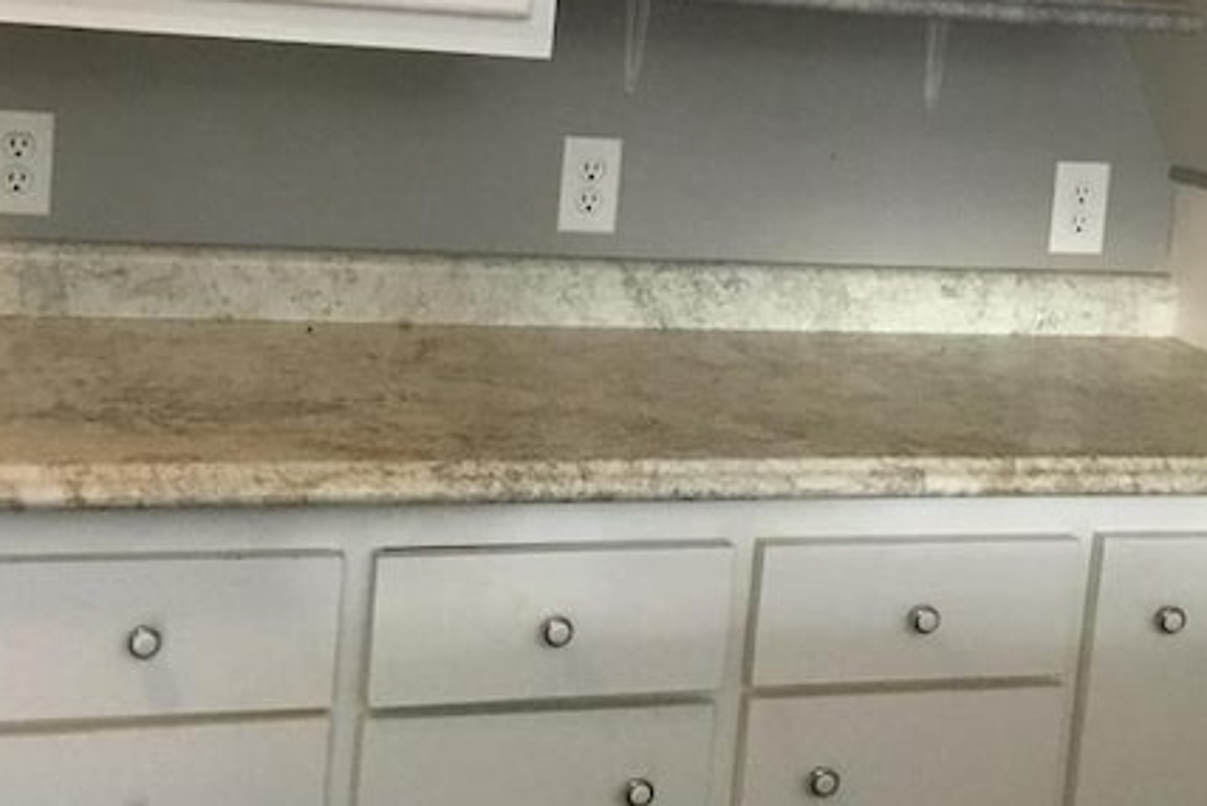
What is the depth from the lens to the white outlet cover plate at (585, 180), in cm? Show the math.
Edges: (593, 137), (586, 235)
Real span parallel to the image plane ≈ 11.3 cm
Apparent span = √((593 - 586)² + (235 - 137)²) = 98 px
Focal length ≈ 2090 px
Distance = focal length · real span / apparent span = 2090 · 11.3 / 98 = 241.0 cm
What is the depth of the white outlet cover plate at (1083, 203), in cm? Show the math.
Edges: (1083, 160), (1075, 257)
Real span parallel to the image plane ≈ 12.1 cm
Apparent span = √((1083 - 1075)² + (257 - 160)²) = 97 px
Distance = focal length · real span / apparent span = 2090 · 12.1 / 97 = 260.7 cm
